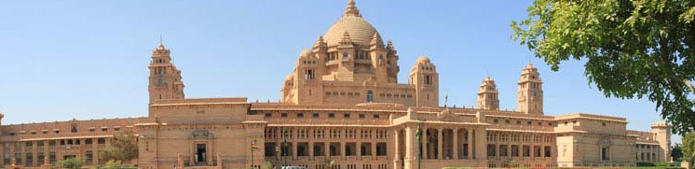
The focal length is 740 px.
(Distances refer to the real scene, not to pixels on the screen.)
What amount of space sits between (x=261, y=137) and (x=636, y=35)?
187 feet

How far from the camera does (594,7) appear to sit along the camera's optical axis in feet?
71.9

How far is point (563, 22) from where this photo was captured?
74.9 feet

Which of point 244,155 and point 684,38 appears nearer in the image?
point 684,38

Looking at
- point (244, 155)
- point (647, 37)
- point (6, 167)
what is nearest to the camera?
point (647, 37)

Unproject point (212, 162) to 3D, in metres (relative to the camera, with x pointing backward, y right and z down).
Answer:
(-76.43, -13.93, 8.10)

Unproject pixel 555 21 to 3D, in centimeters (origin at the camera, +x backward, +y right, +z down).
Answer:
(-2274, 642, -195)

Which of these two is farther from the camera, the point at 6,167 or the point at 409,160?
the point at 409,160

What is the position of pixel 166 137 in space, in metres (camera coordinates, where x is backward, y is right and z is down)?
(-77.03, -18.89, 5.54)

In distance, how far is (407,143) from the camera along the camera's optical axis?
78071 millimetres

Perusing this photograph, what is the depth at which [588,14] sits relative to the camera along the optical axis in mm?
22372

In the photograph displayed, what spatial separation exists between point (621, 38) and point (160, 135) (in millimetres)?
61650

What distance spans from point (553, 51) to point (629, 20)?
3.67 meters

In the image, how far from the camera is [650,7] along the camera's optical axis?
20943 millimetres

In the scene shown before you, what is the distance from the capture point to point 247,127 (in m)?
76.4

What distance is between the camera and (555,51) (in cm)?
2425

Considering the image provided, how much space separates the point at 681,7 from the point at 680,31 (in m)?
2.82

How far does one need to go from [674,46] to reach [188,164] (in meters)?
60.1

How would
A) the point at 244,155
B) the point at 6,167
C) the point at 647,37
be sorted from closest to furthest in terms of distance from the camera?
the point at 647,37, the point at 6,167, the point at 244,155

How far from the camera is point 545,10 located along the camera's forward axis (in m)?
25.0

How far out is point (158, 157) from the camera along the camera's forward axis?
76.7 metres

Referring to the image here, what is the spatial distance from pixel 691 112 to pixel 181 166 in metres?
55.8

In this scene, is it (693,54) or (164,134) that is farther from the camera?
(164,134)
